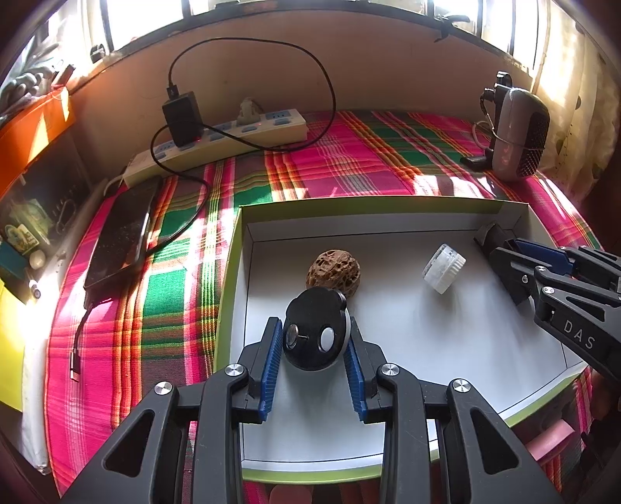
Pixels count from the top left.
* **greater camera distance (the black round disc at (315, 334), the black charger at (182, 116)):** the black charger
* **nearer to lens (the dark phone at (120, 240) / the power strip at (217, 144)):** the dark phone
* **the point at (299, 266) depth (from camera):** 16 centimetres
